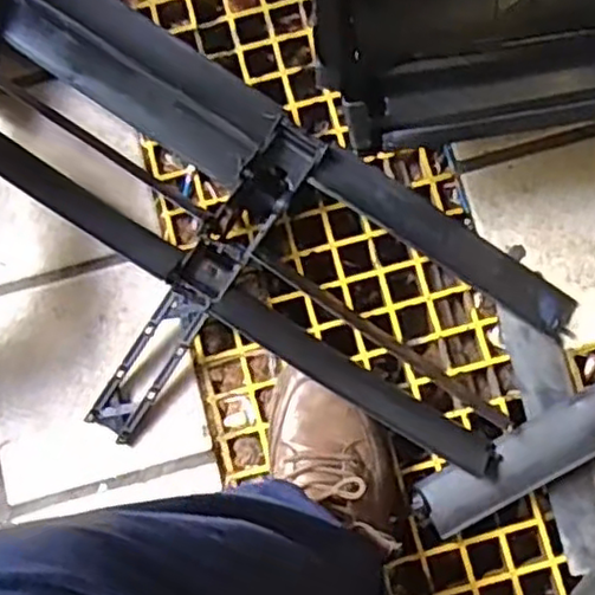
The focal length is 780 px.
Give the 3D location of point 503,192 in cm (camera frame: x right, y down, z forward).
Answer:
(20.8, -10.6, 78.0)

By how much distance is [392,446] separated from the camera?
74.0cm

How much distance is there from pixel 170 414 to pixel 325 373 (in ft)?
0.52

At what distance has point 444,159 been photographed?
79.4 centimetres

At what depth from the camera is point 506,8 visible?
754 mm

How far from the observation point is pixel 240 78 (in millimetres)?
795

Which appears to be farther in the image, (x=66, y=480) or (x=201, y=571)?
(x=66, y=480)

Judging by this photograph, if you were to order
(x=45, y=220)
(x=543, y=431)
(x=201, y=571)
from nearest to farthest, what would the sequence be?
(x=201, y=571) < (x=543, y=431) < (x=45, y=220)

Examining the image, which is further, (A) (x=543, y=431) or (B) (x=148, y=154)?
(B) (x=148, y=154)

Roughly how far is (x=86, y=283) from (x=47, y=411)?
13.0 cm

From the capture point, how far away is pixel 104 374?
777 millimetres

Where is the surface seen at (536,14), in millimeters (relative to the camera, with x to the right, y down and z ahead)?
(237, -280, 761)

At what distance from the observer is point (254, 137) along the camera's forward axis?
74.2cm

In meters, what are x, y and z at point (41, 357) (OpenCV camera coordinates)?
(-0.250, 0.059, 0.782)

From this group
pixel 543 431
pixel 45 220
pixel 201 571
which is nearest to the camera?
pixel 201 571

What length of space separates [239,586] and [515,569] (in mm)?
466

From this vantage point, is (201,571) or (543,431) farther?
(543,431)

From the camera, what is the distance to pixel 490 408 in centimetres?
73.5

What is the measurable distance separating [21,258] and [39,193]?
0.09 m

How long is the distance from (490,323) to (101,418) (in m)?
0.39

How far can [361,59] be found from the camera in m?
0.75

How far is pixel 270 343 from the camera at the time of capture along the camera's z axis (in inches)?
28.70
